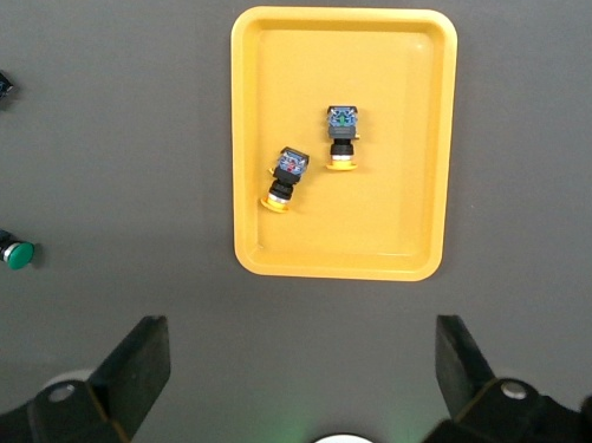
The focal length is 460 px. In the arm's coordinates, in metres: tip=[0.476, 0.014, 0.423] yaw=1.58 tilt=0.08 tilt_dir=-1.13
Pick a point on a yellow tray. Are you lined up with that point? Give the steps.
Yellow tray: pixel (369, 222)
Where the gripper would land: (334, 170)
Gap right in the image ≈ 0.044 m
Gap up in the image ≈ -0.073 m
Image right, in the arm's axes = (cos(yaw), sin(yaw)) = (cos(1.58), sin(1.58)) = (-0.009, 1.000)
Image up, in the arm's axes = (-sin(yaw), cos(yaw)) = (-1.000, -0.009)
Move = gap right × image right + gap up × image up = 0.044 × (-0.009, 1.000) + (-0.073) × (-1.000, -0.009) = (0.073, 0.045) m
New position = tip + move = (0.476, 0.014) + (0.073, 0.045) = (0.549, 0.059) m
Length of the move = √(0.073² + 0.045²) = 0.086 m
Lined up (within 0.02 m)? 0.086 ≥ 0.02, so no
